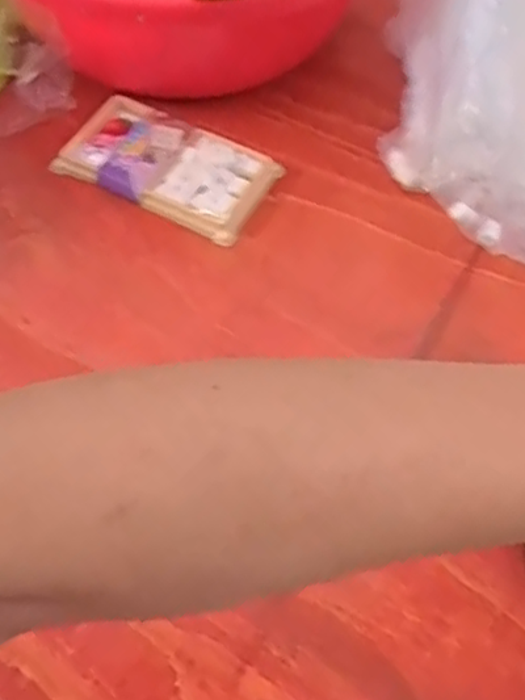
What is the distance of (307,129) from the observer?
548mm

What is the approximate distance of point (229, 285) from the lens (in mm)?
481

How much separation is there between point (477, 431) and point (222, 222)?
33.1cm

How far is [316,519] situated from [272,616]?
0.700ft

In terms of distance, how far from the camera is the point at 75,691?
1.186ft

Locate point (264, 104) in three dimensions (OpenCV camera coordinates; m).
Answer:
(0.001, -0.179, 0.557)

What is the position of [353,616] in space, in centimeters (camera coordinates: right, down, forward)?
(4.6, 13.4, 38.5)

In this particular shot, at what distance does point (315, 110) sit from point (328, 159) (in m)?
0.048

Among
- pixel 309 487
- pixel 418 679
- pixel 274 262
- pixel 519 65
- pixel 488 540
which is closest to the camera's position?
pixel 309 487

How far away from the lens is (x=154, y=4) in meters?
0.431

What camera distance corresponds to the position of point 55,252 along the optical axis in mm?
482

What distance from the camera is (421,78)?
1.550 ft

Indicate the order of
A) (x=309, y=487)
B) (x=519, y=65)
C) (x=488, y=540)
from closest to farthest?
(x=309, y=487), (x=488, y=540), (x=519, y=65)

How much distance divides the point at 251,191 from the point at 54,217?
13.0cm

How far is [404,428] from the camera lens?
18.9 cm

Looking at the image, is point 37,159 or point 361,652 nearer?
point 361,652

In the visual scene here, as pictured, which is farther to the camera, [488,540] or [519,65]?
[519,65]

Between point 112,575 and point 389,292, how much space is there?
0.335 m

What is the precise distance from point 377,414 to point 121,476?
64 millimetres

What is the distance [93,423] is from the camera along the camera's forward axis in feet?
0.596

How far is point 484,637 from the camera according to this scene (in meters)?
0.380

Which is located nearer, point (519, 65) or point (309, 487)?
point (309, 487)

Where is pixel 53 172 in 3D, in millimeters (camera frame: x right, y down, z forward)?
(-141, -119, 515)
